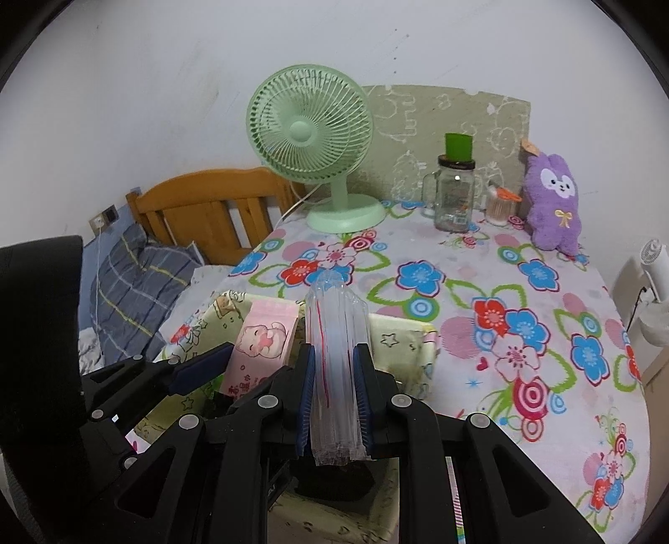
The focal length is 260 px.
depth of the spot at (x=362, y=65): 0.405 m
which farther the spot at (x=407, y=429) vs the spot at (x=184, y=129): the spot at (x=184, y=129)
the spot at (x=473, y=261)–the spot at (x=362, y=65) distance: 0.472 m
the spot at (x=473, y=261) depth from viewpoint: 0.377 m
d(the spot at (x=491, y=396), the spot at (x=407, y=429)): 0.213 m
depth at the spot at (x=184, y=188): 0.760 m
